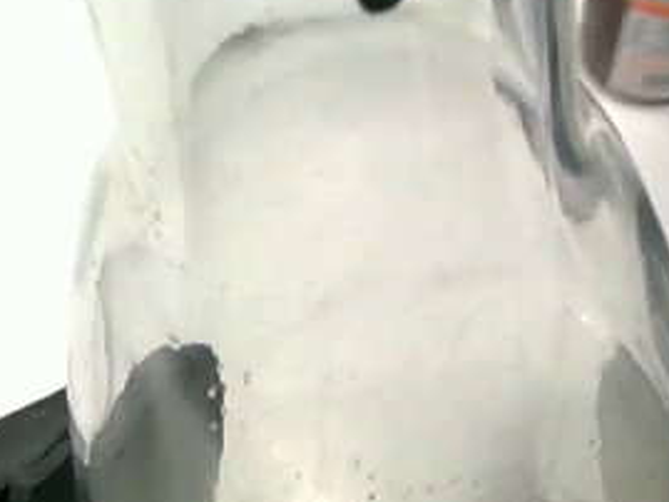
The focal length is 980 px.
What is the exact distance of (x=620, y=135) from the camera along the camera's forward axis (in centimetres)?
39.8

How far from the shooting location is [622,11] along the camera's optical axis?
1.194 ft

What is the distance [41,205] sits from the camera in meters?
0.406

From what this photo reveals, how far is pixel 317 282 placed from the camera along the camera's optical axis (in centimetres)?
8.5

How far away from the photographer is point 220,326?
0.287 ft

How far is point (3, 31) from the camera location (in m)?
0.452

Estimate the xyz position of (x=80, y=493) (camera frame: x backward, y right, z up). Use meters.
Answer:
(-0.100, -0.025, -0.024)

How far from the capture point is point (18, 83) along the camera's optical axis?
0.437 metres

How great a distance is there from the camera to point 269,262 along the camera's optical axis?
86 mm

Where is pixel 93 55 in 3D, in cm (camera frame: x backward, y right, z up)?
(-44.1, -10.5, 8.6)

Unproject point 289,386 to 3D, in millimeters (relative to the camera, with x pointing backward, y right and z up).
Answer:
(-86, -4, -12)

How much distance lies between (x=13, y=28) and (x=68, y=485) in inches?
15.41

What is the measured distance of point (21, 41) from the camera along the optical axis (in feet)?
1.469
